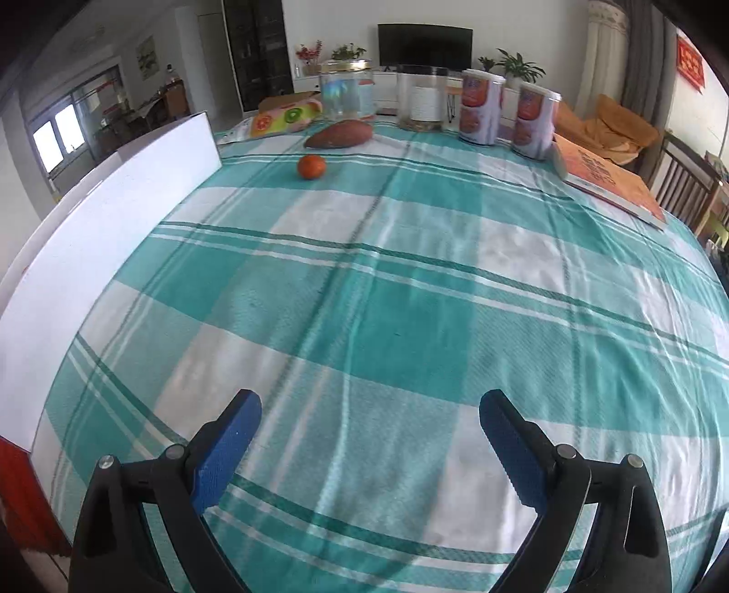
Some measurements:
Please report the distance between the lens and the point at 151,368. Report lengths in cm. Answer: The point at 151,368 sits about 15.5 cm away.
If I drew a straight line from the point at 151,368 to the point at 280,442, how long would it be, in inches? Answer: About 4.6 in.
